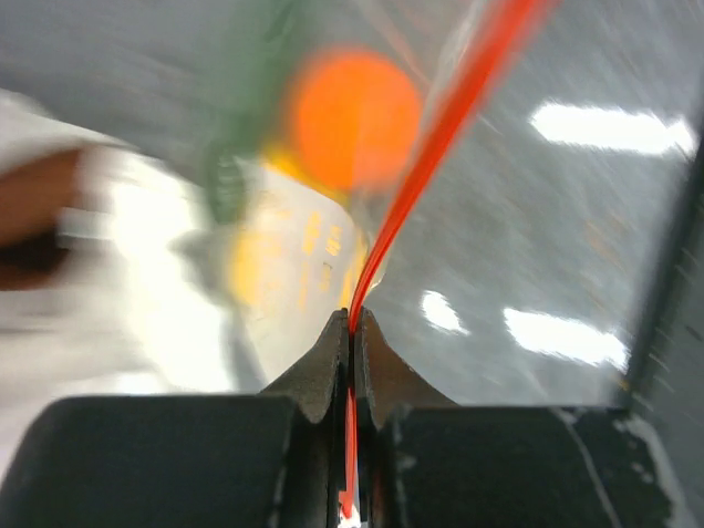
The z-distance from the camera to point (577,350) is 29.7 centimetres.
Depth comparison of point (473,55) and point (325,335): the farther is point (473,55).
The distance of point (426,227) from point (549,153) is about 9.4 centimetres.
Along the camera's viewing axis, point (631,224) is 27.7 centimetres out.
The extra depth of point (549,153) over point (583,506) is 25.4 centimetres.
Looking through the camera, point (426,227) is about 31.2 centimetres away.
